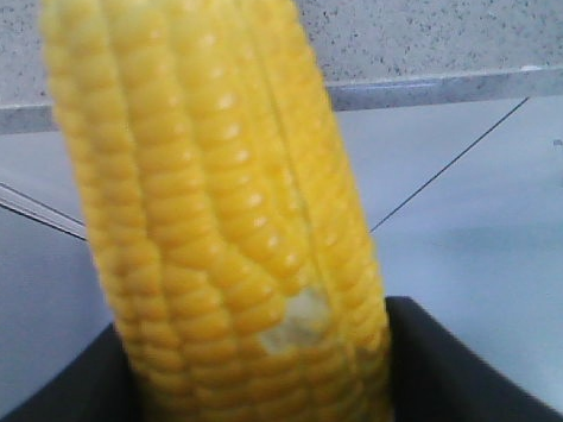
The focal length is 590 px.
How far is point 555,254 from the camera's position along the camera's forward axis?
1.109 meters

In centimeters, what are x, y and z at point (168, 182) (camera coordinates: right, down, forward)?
(-1.6, -0.4, 8.2)

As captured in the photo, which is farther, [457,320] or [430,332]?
[457,320]

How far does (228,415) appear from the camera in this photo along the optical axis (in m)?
0.087

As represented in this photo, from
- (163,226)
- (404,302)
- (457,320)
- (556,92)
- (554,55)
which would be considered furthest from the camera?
(457,320)

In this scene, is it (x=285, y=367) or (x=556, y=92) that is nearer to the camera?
(x=285, y=367)

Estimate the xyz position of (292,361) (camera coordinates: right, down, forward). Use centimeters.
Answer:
(0.2, 2.2, 8.7)

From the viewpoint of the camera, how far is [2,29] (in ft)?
1.004

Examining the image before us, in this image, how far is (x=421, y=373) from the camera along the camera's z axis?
9.1 centimetres

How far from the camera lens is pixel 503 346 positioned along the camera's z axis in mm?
1088

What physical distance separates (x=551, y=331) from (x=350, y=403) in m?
1.125

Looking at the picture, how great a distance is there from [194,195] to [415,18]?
0.257 m

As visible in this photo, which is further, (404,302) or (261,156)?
(404,302)

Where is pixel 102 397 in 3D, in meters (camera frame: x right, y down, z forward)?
(-0.025, 0.026, 0.083)

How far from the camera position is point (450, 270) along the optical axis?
1098 millimetres

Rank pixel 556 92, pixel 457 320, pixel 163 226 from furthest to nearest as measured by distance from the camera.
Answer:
1. pixel 457 320
2. pixel 556 92
3. pixel 163 226

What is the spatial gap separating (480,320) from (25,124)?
95.5 centimetres

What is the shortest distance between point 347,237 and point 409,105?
0.843 feet

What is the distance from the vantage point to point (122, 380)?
8.9 centimetres

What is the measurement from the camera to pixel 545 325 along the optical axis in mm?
1096

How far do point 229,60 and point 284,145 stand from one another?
0.015 metres

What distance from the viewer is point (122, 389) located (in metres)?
0.087

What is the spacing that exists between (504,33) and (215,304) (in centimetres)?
27.4
